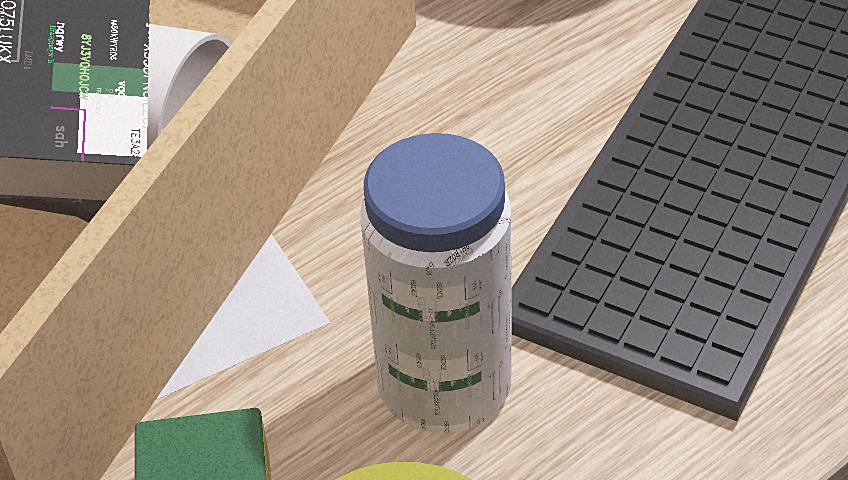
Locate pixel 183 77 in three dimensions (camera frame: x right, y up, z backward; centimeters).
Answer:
(-13.5, 9.1, -92.3)

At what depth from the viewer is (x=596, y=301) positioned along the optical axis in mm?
822

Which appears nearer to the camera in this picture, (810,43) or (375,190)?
(375,190)

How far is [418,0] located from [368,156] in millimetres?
137

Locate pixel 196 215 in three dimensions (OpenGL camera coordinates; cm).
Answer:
(-11.0, 1.2, -79.3)

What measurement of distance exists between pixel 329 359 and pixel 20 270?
0.177 meters

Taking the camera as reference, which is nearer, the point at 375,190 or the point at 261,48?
the point at 375,190

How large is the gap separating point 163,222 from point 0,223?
0.168 metres

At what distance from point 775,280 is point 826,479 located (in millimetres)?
109

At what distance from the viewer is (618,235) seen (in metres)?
0.849

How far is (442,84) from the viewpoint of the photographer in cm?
95.6

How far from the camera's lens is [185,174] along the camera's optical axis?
77.0 centimetres

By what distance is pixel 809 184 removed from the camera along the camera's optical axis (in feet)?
2.846

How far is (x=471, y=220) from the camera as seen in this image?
686 millimetres

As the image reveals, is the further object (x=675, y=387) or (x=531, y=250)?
(x=531, y=250)

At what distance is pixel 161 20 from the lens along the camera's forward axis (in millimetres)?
1000

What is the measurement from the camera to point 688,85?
3.026 feet
